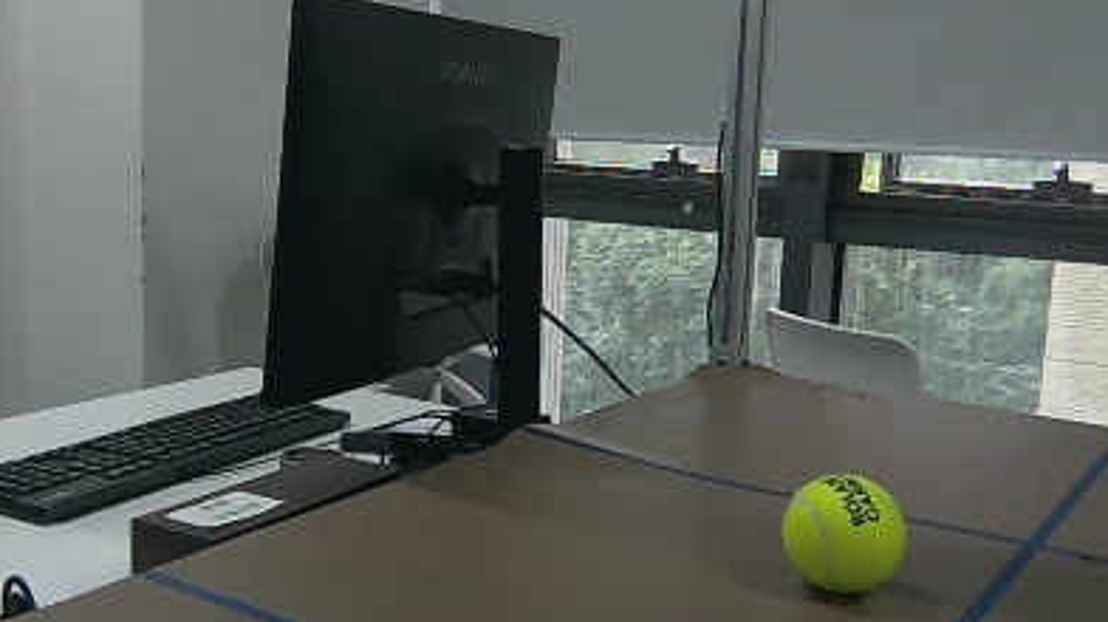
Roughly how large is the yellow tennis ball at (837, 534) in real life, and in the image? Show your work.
True size ≈ 6.8 cm
Opposite edges: (784, 534), (905, 534)
Apparent size = 905 - 784 = 121 px
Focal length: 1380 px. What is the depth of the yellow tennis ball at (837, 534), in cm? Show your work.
Depth = focal length × true size / apparent size = 1380 × 6.8 / 121 = 77.6 cm
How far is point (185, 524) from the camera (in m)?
0.96
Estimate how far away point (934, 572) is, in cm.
85.0
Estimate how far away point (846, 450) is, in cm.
114.2
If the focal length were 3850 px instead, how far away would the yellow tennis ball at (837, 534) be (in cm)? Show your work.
Depth = focal length × true size / apparent size = 3850 × 6.8 / 121 = 216.4 cm
